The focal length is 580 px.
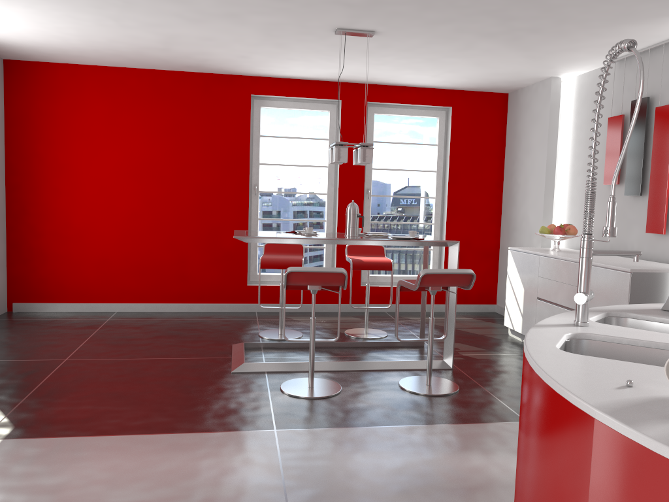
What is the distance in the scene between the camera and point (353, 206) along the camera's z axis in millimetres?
4601

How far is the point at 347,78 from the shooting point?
248 inches

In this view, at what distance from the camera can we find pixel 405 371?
4408 mm

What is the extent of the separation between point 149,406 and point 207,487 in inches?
44.1

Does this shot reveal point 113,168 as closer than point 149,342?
No

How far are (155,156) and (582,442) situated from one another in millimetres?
5753

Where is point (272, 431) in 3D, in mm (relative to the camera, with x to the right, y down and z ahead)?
(-343, 994, 3188)

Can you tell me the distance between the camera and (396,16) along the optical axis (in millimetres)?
4141

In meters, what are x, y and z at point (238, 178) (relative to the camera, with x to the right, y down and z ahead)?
(-1.06, -0.79, 6.38)

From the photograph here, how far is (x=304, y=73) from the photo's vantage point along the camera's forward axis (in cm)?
610

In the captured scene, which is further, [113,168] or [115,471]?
[113,168]

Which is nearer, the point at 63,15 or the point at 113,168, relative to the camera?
the point at 63,15

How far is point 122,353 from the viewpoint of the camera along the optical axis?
15.3 feet

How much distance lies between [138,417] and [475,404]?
2.08m

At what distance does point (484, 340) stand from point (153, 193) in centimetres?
376

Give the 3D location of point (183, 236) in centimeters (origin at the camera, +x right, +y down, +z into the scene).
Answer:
(-166, -15, 634)

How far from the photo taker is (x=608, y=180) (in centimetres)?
518

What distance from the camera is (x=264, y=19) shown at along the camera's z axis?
430 centimetres

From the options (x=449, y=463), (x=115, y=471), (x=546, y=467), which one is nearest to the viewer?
(x=546, y=467)

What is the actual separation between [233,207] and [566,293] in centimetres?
355

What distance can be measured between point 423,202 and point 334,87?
1685 mm

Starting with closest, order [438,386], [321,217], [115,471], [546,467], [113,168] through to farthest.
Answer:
[546,467] → [115,471] → [438,386] → [113,168] → [321,217]

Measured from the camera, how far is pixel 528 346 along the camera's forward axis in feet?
5.45
